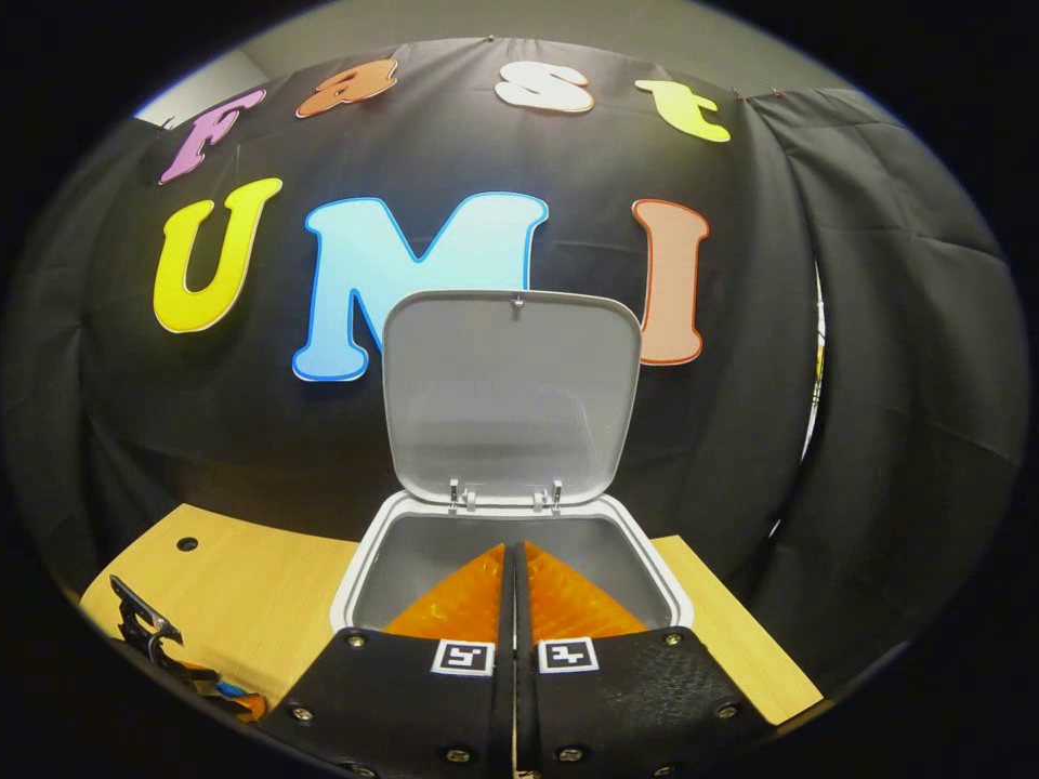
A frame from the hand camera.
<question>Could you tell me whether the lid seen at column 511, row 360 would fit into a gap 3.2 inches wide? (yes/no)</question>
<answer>no</answer>
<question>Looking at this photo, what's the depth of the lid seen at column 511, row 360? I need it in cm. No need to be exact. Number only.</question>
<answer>23</answer>
